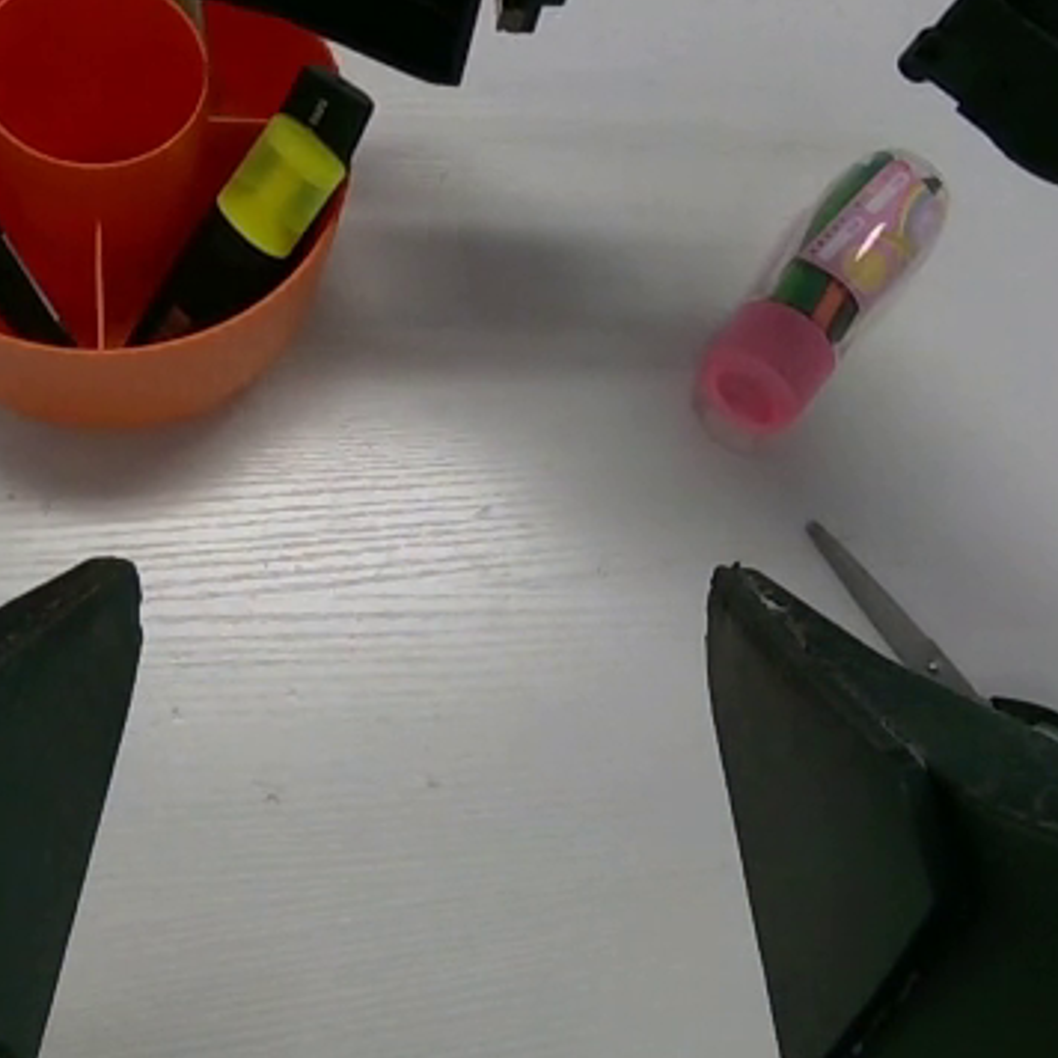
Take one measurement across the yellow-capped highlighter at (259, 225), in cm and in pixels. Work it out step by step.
Actual span: about 2.6 cm
Endpoints: (218, 199), (296, 249)
Span in the image = sqrt((296 - 218)^2 + (249 - 199)^2) = 93 px
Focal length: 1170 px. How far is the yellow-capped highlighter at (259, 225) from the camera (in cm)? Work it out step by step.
Depth = focal length * actual span / span in the image = 1170 * 2.6 / 93 = 32.7 cm
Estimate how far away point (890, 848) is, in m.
0.08
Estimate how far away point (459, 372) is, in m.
0.44
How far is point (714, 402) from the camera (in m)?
0.44
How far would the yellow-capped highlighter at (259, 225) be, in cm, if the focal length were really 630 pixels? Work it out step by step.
Depth = focal length * actual span / span in the image = 630 * 2.6 / 93 = 17.6 cm
